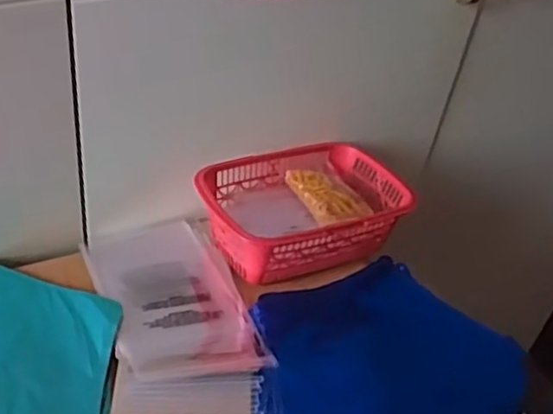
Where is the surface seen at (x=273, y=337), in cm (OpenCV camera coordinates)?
(-0.4, 12.8, 64.6)

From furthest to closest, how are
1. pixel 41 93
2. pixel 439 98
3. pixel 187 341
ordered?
pixel 439 98 > pixel 41 93 > pixel 187 341

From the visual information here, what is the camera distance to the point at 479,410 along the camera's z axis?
1.980 feet

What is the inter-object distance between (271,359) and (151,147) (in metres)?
0.293

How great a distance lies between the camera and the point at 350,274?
2.367ft

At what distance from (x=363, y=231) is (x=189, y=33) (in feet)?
0.945

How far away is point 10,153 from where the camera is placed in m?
0.686

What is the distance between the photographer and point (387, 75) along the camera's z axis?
80.3 centimetres

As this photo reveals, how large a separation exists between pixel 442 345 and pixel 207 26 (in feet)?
1.362

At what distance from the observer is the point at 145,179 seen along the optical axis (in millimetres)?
753

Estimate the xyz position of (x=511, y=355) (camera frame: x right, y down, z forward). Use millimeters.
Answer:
(212, 137, 635)

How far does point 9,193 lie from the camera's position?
0.689 metres

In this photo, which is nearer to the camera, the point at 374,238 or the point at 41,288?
the point at 41,288

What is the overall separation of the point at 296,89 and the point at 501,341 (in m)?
0.357

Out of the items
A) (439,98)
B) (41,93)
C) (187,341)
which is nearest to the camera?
(187,341)

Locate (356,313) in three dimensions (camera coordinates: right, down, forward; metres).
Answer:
(0.079, 0.109, 0.684)

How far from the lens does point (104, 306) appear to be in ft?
2.034

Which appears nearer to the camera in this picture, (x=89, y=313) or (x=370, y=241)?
(x=89, y=313)

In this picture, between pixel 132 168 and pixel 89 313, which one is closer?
pixel 89 313

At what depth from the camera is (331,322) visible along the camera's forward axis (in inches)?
26.51

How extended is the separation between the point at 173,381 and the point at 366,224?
258mm

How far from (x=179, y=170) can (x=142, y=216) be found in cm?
6.9

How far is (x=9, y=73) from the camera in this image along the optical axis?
0.677m
